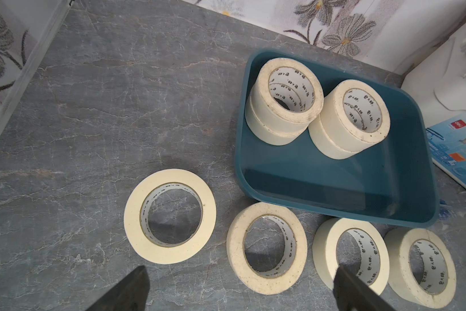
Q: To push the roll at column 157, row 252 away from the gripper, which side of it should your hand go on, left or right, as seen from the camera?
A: Right
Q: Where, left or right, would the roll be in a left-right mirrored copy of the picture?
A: Right
